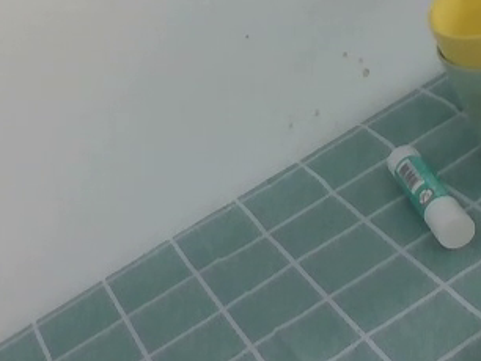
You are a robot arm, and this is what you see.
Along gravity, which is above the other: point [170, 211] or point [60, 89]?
point [60, 89]
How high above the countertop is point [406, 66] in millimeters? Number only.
21
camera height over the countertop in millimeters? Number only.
332
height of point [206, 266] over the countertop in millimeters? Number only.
0
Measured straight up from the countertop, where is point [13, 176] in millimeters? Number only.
97
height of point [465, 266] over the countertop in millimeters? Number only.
0
